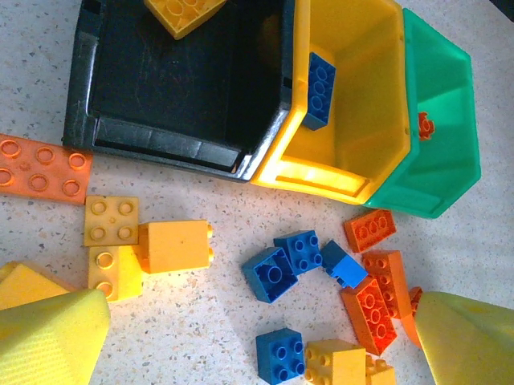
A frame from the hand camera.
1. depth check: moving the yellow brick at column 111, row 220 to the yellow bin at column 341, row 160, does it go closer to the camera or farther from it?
farther
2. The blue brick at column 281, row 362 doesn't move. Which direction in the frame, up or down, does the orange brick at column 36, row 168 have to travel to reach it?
down
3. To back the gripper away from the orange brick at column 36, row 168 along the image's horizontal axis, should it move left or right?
right
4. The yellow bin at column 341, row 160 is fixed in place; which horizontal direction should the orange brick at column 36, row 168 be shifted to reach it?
right
